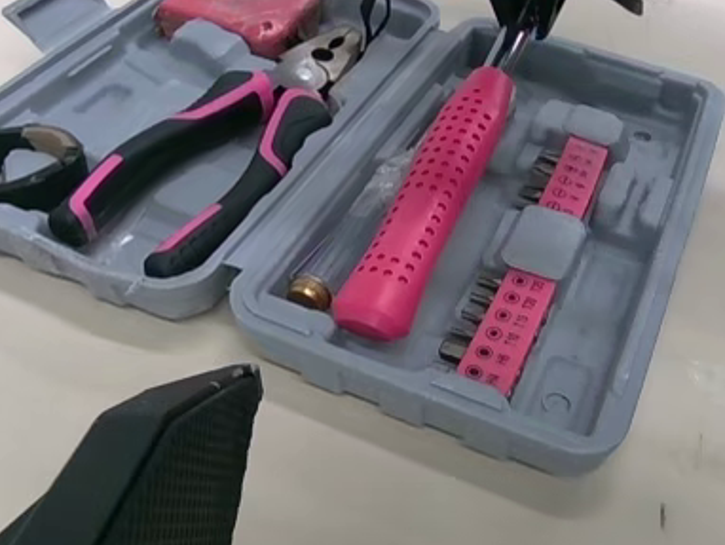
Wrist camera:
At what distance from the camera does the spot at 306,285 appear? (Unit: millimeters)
221 millimeters
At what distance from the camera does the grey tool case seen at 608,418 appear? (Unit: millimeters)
184 millimeters
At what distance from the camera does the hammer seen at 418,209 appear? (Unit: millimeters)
231 millimeters
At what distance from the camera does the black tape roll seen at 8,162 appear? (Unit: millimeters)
272 millimeters
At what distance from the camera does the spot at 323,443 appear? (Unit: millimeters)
203 millimeters
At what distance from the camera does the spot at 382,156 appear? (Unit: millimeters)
270 millimeters
